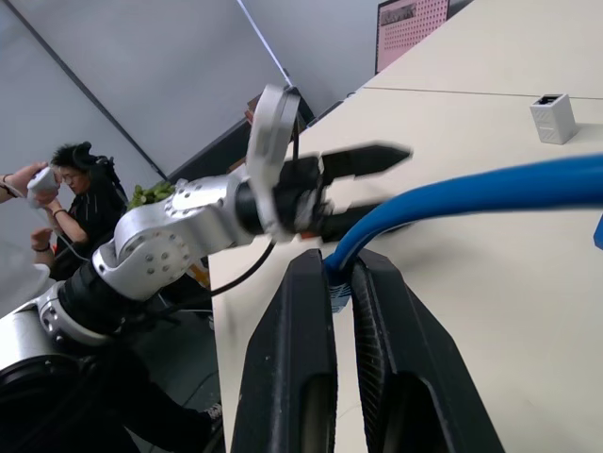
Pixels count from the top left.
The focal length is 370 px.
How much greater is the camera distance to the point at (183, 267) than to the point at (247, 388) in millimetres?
Compared with the point at (247, 388), the point at (183, 267) is farther from the lens by 232 millimeters.

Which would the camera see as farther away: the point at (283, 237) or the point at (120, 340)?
Depth comparison of the point at (283, 237) and the point at (120, 340): the farther is the point at (120, 340).

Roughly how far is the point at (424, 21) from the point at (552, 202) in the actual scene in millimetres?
The distance separating the point at (424, 21) and the point at (552, 202) is roughly 1131 millimeters.

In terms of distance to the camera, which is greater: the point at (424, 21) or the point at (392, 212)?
Of the point at (424, 21) and the point at (392, 212), the one farther from the camera is the point at (424, 21).

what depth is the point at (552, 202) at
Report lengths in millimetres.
Seen from the camera, the point at (552, 202) lies at a depth of 48 millimeters.

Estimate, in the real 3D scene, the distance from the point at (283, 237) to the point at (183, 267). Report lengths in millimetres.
The 3D distance between the point at (283, 237) and the point at (183, 267) comes to 88 millimeters.

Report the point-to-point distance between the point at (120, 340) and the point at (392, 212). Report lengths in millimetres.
The Euclidean distance from the point at (120, 340) to the point at (392, 212) measures 307 millimeters.

